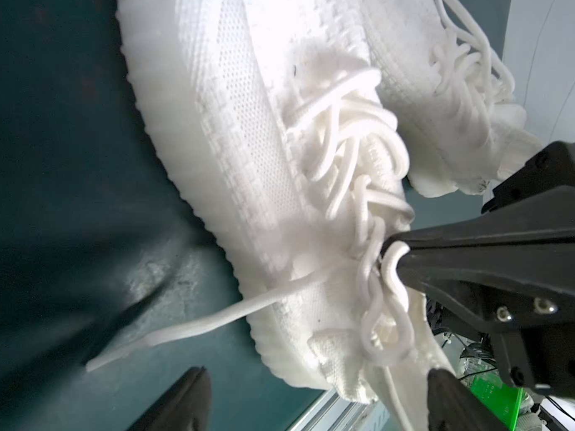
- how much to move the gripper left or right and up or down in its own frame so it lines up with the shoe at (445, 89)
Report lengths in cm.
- 8.0 cm to the right and 8.1 cm up
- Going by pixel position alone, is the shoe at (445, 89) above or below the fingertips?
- above
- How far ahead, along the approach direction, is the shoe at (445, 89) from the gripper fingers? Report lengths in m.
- 0.130 m
